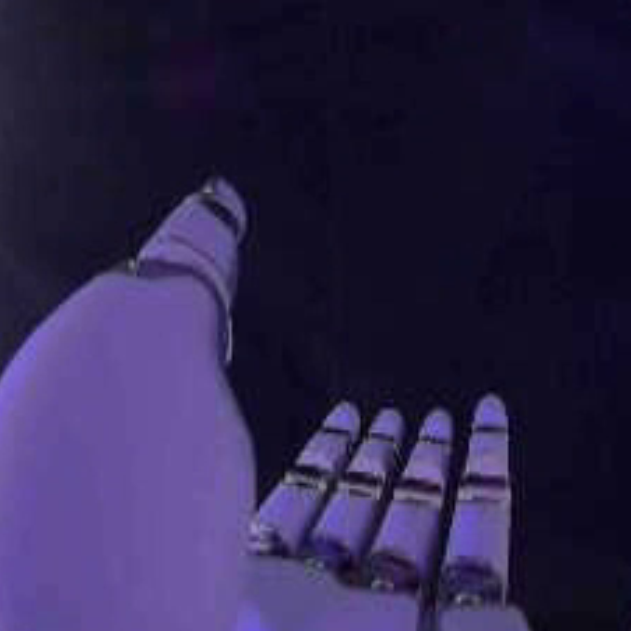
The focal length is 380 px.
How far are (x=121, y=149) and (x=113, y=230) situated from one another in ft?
0.514

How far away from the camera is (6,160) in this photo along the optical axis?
0.870 m

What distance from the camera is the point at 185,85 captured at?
2.315ft

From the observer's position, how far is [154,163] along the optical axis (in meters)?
0.725

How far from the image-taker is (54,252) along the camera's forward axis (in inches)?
31.83

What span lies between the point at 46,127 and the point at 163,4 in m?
0.450

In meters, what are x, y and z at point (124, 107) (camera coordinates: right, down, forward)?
(-0.429, -0.403, 0.746)

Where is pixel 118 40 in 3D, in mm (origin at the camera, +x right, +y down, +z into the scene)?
(-459, -567, 751)

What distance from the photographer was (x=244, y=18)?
67.0cm

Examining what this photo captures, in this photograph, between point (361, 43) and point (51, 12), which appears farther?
point (51, 12)

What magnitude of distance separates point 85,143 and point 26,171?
0.888 feet

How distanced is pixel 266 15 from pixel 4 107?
3.133 ft

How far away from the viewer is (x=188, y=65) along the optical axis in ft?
2.306

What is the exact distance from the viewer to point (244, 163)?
2.211 feet

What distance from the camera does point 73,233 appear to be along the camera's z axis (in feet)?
2.589

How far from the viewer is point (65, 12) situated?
0.806 m

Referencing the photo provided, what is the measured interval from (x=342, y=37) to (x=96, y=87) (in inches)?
24.39

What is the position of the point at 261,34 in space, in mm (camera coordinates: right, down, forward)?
(-87, -445, 661)

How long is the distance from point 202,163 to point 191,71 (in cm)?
17.8
